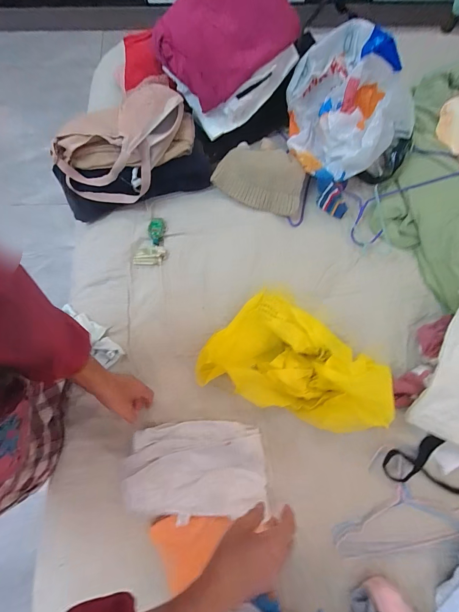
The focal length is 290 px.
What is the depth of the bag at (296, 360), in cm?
51.0
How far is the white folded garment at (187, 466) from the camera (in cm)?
52.8
